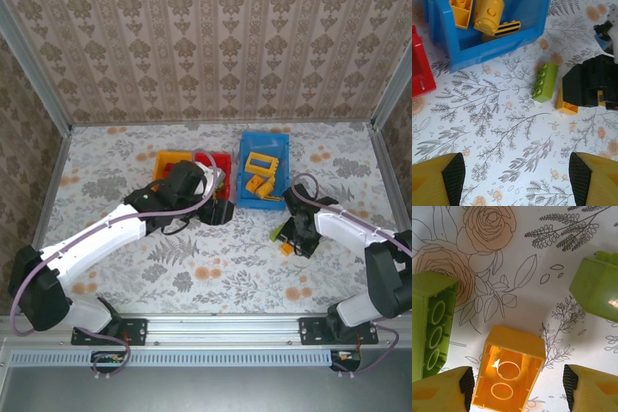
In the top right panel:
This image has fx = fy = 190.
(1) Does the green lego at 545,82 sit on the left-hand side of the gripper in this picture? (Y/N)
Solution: N
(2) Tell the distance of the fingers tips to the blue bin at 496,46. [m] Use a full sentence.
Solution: The blue bin at 496,46 is located 0.200 m from the end effector's fingertips.
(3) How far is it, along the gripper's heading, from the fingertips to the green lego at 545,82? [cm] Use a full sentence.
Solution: The approach-axis offset between the TCP and the green lego at 545,82 is 21.7 cm.
